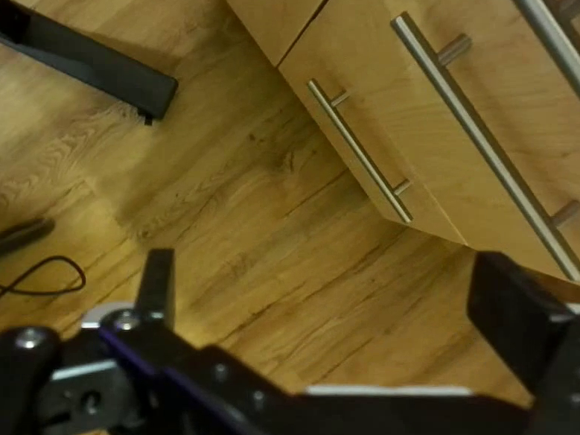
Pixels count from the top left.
Input: Check whether the distance from the camera to the spot at pixel x=272, y=413 is below 0.04 meters. Return JSON.
Output: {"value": false}
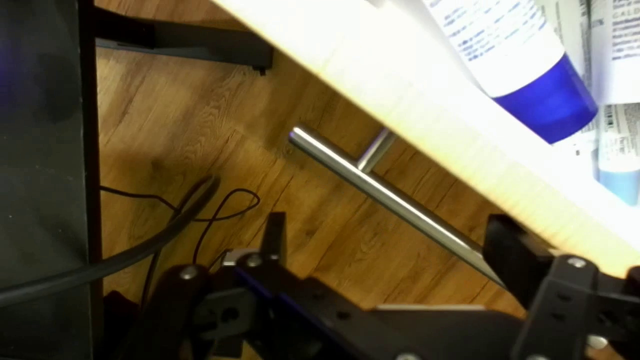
Input: Check whether the distance from the camera to the spot at pixel x=174, y=260 is below 0.6 meters. Return JSON.
Output: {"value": false}
